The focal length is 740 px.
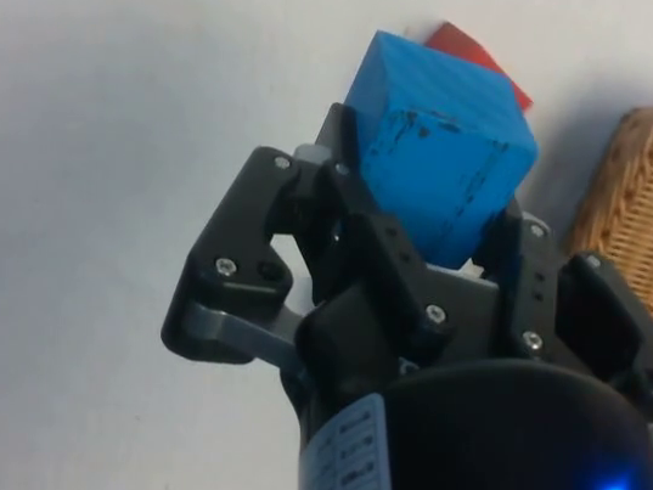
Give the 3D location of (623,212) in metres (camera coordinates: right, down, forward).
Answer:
(0.165, -0.018, 0.416)

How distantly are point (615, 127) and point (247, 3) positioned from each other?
238mm

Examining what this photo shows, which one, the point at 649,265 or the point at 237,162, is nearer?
the point at 237,162

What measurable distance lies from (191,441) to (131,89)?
0.262 metres

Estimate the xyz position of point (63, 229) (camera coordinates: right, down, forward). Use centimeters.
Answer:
(-15.5, -0.9, 43.8)

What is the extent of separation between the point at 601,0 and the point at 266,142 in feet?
0.671

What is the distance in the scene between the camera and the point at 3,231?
0.432m

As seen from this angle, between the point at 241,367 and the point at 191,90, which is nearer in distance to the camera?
the point at 191,90

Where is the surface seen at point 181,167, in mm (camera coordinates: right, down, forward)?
(-84, -45, 431)

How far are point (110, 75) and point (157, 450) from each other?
10.78 inches

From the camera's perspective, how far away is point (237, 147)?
0.431 meters

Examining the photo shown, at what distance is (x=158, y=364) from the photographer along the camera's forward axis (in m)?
0.496

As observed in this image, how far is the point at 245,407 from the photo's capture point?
1.731 feet

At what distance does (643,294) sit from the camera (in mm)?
519

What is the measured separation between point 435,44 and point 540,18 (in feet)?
0.212

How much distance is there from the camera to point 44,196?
42.6cm

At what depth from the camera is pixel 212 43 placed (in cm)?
40.0

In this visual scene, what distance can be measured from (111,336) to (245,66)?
19.7 cm

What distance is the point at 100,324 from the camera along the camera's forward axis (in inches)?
18.64

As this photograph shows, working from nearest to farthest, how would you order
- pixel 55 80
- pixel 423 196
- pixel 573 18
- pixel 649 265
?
pixel 423 196, pixel 55 80, pixel 573 18, pixel 649 265

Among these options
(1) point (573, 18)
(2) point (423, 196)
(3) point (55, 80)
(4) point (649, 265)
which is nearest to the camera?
(2) point (423, 196)

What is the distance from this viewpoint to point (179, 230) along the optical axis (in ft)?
1.477
